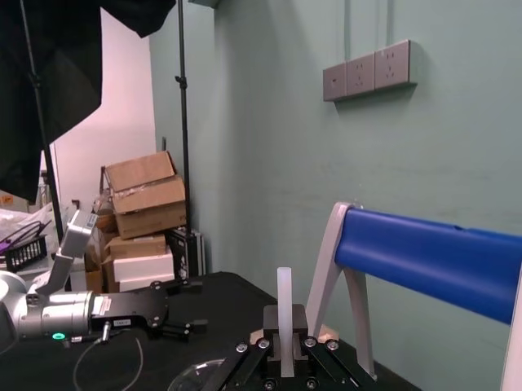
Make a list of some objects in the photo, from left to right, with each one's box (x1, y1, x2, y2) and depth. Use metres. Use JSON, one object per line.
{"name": "black softbox light", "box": [0, 0, 191, 233], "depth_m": 1.136}
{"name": "black plastic basket", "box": [2, 235, 47, 273], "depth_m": 1.111}
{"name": "cardboard box", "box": [86, 270, 103, 294], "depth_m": 2.188}
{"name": "cardboard box", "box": [101, 256, 120, 293], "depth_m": 1.798}
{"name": "cardboard box", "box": [105, 235, 166, 259], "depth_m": 1.743}
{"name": "cardboard box", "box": [106, 152, 186, 239], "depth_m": 1.797}
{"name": "white box", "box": [113, 249, 174, 282], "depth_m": 1.725}
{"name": "white box", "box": [119, 274, 174, 292], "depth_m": 1.724}
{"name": "blue and white rack", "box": [307, 203, 522, 391], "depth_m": 0.267}
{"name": "wall power socket", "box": [323, 62, 347, 101], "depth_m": 0.850}
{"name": "wall power socket", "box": [347, 53, 374, 96], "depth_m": 0.775}
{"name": "wall power socket", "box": [374, 40, 419, 90], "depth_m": 0.692}

